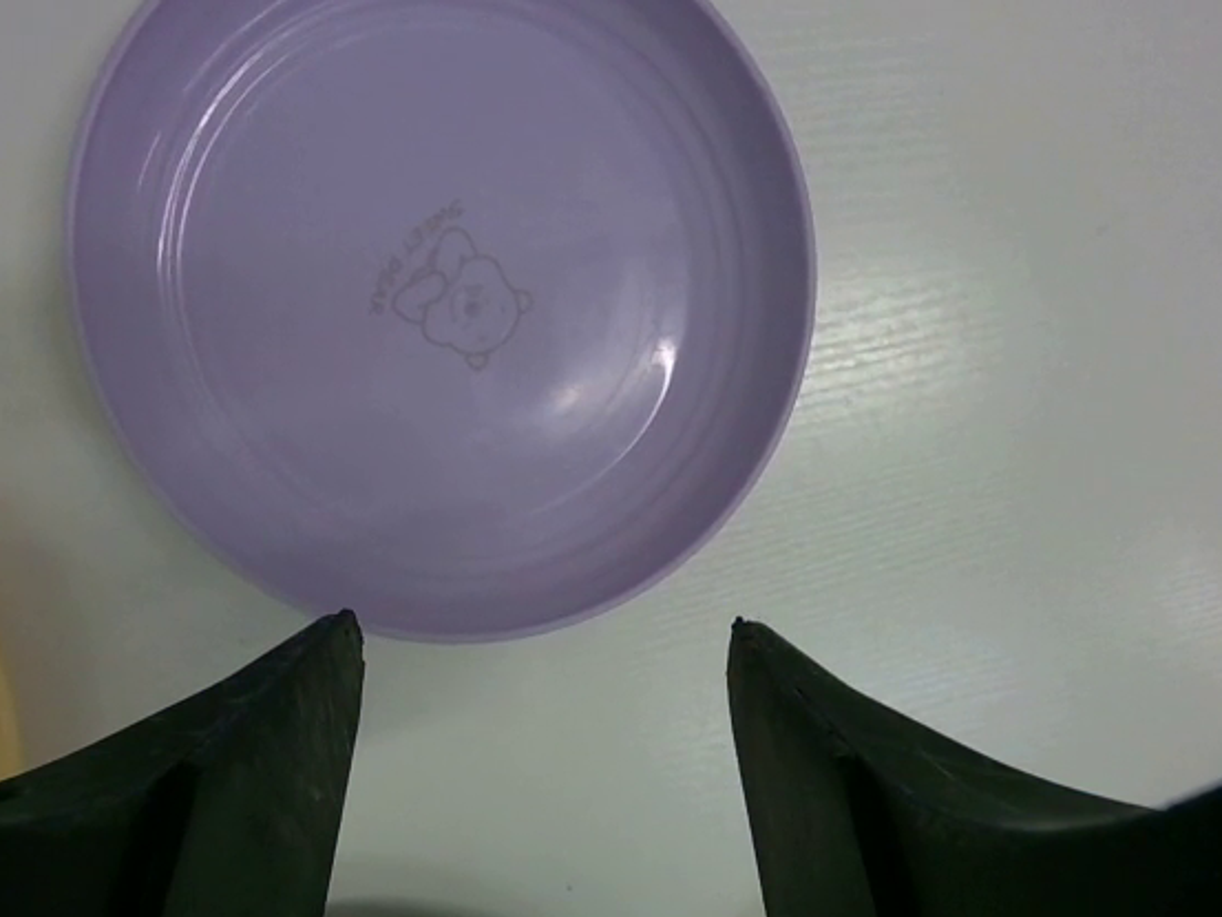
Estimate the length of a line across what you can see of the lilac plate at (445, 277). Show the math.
Actual span ≈ 19.8 cm
Opposite edges: (80, 320), (809, 320)
Span in pixels = 809 − 80 = 729 px
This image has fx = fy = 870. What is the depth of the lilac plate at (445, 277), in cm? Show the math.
Distance = focal length × actual span ÷ span in pixels = 870 × 19.8 ÷ 729 = 23.6 cm
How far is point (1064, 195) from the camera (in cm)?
28.6
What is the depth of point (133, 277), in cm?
23.5
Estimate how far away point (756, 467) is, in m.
0.258
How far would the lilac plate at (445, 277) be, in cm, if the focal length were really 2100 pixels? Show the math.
Distance = focal length × actual span ÷ span in pixels = 2100 × 19.8 ÷ 729 = 57.0 cm
